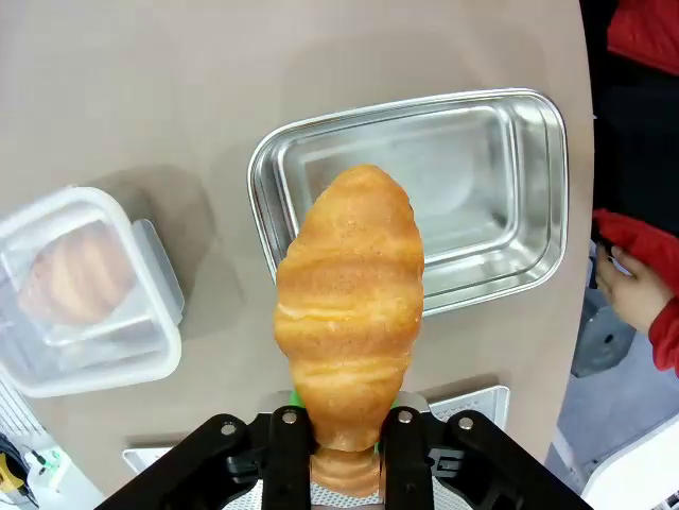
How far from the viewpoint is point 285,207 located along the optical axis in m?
0.248

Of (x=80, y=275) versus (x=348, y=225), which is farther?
(x=80, y=275)

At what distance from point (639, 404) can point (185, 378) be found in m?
2.513

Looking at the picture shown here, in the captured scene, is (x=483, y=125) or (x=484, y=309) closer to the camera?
(x=483, y=125)

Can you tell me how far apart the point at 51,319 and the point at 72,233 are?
76 mm

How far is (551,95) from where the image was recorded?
233mm

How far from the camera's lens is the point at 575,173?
0.259 meters

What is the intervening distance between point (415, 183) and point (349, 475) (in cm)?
19.3

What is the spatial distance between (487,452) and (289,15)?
242mm

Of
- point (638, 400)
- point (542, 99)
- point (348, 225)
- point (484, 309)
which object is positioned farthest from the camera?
point (638, 400)

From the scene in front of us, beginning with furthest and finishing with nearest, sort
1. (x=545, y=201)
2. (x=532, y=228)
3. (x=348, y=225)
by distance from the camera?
(x=532, y=228) → (x=545, y=201) → (x=348, y=225)

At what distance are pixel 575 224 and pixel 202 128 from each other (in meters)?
0.295

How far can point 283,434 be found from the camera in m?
0.094

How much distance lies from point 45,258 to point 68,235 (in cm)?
2.8

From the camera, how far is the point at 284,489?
0.075 metres

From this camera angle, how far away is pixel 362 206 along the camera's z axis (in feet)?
0.342

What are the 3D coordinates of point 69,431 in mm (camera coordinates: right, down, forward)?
(-309, 192, 329)

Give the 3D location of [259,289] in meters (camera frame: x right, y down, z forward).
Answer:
(-0.060, 0.019, 0.277)

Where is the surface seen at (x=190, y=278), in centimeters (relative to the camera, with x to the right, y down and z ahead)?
(-11.1, 1.2, 26.8)

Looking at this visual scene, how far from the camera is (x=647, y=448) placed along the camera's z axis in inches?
19.20

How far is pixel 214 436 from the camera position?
91 mm

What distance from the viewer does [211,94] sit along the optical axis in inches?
8.56

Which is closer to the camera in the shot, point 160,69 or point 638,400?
point 160,69
